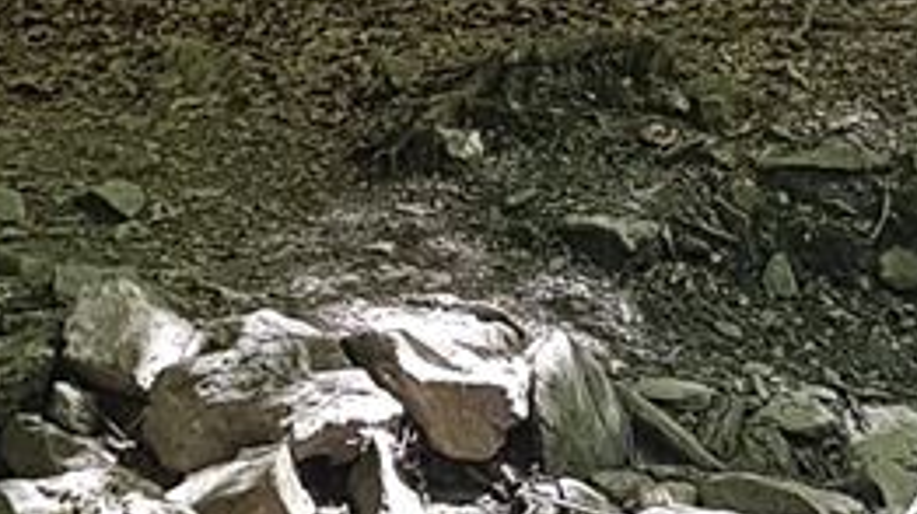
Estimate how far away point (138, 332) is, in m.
6.012
